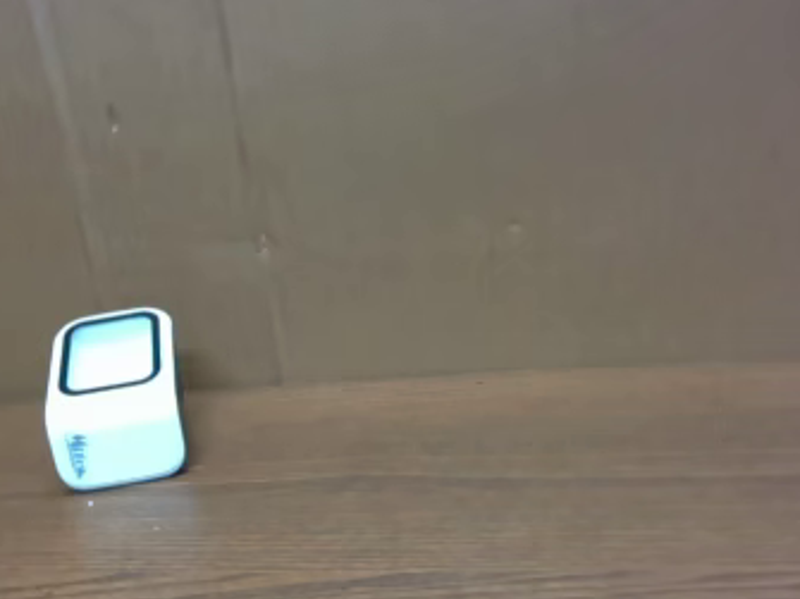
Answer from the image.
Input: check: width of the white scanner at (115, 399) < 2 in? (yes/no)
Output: No
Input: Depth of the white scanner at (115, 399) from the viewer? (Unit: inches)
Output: 19.9
